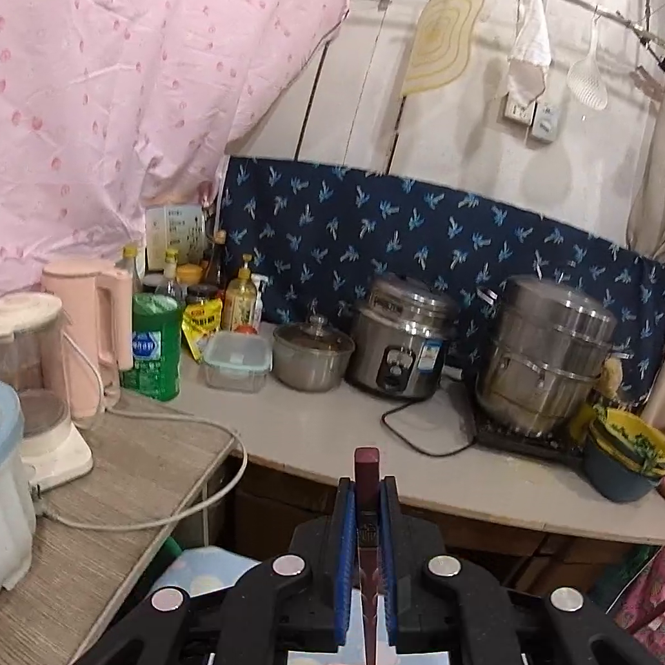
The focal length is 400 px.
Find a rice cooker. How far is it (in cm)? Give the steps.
Position in the image: (403, 328)
Edges: (353, 323), (446, 352)
Span in the image = √((446 - 353)² + (352 - 323)²) = 97 px
Actual span ≈ 22.6 cm
Distance from the camera = focal length · actual span / span in the image = 400 · 22.6 / 97 = 93.2 cm
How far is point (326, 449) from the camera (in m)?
0.70
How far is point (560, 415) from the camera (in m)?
0.80
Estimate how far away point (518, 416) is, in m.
0.82
